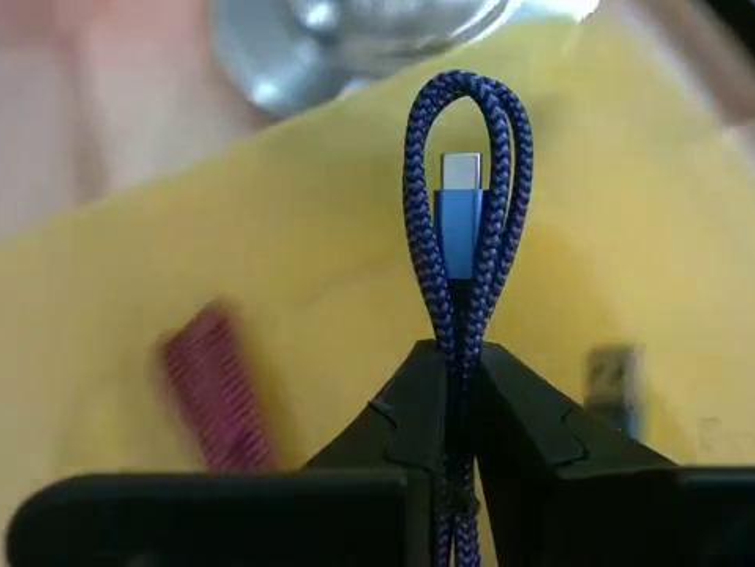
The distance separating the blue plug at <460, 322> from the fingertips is 0.7 inches.
